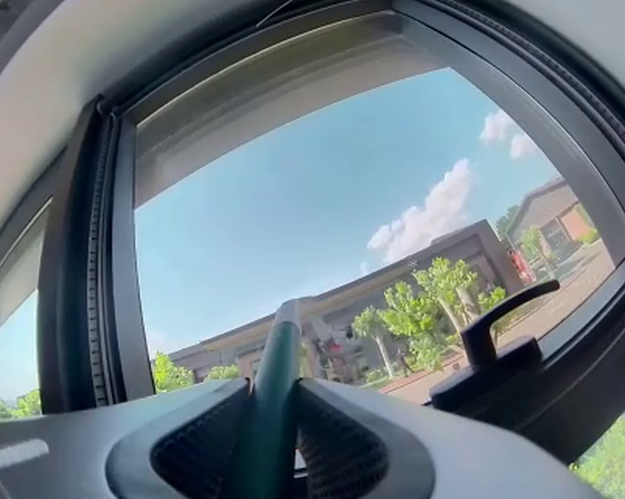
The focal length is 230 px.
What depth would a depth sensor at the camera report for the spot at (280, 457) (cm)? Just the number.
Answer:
7.0
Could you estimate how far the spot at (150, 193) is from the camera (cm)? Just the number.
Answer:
45.9
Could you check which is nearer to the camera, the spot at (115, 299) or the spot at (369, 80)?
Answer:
spot at (115, 299)
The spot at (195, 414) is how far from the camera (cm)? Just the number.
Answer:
5.7
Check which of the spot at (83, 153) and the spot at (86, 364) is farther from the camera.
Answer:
spot at (83, 153)
